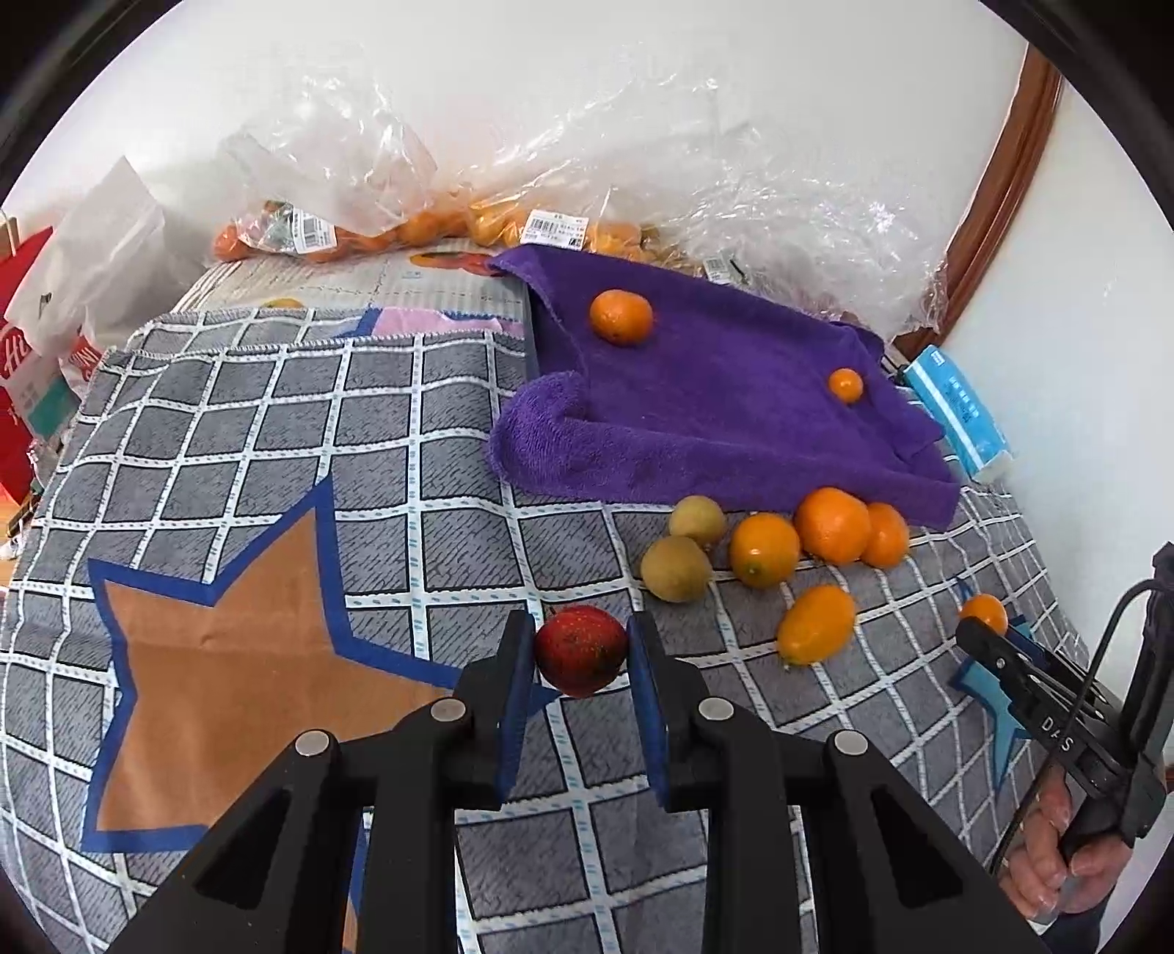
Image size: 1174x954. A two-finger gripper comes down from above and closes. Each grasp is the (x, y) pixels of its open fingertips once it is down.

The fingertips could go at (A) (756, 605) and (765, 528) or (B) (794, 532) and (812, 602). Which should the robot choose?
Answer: A

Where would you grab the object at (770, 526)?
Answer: [[733, 522], [751, 600]]

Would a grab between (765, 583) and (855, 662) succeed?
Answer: No

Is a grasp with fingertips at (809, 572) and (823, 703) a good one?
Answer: Yes

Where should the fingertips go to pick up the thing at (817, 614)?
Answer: [[743, 618], [857, 633]]

